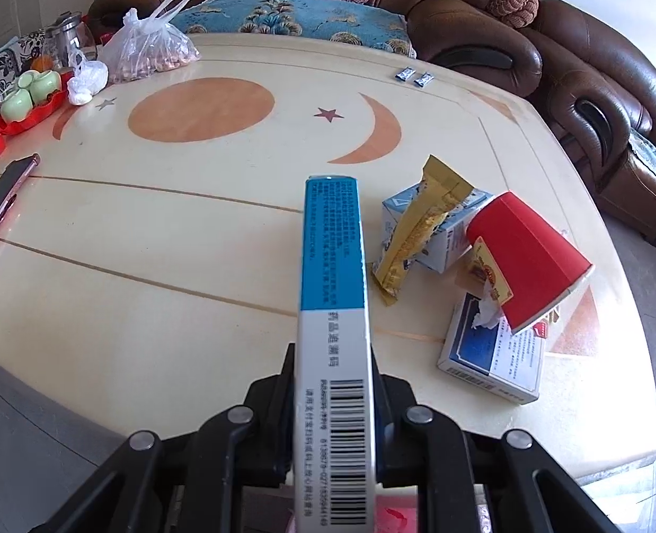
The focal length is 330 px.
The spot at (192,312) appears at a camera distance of 22.0 cm.
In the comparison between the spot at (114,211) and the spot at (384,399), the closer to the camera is the spot at (384,399).
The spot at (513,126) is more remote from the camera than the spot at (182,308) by 27.5 cm.
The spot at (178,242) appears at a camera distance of 25.3 cm.
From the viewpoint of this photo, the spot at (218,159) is 31.9 cm away.
